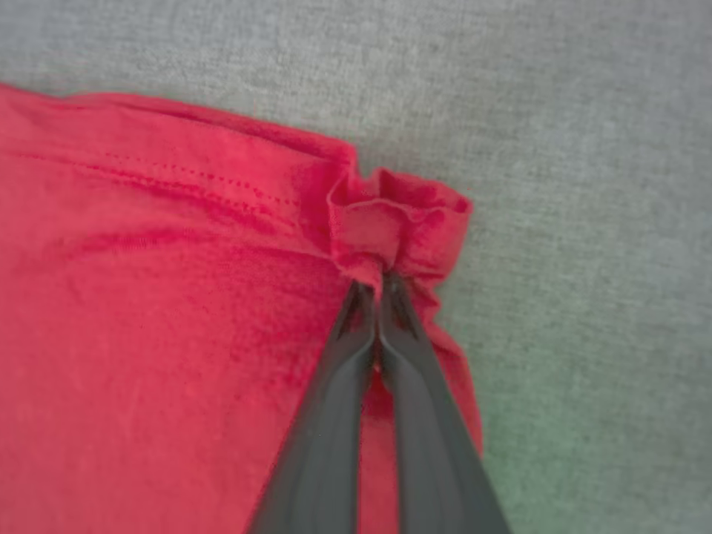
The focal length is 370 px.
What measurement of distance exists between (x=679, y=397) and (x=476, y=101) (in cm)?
9.8

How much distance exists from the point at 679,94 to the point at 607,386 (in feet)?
0.259

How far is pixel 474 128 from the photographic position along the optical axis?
9.3 centimetres

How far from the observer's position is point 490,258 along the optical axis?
0.305 ft

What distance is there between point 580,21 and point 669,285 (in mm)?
73

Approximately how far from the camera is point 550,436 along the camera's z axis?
0.097m

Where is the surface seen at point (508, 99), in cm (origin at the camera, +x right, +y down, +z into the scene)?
(4.0, -4.4, 9.2)

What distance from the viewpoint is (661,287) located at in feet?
0.297

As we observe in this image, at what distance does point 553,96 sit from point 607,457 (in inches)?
3.91

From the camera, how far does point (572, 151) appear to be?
0.091m

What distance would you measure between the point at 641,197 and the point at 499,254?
4.0cm

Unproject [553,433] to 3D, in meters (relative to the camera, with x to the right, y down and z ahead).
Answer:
(0.055, 0.046, 0.097)

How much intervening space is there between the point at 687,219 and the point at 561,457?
7.3cm

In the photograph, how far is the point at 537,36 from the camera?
0.291 feet

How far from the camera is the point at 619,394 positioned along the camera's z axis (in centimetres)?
9.4

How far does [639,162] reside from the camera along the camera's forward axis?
88 mm

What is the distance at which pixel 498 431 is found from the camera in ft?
0.323

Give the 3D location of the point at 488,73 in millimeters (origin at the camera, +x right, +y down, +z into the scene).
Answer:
(35, -51, 92)
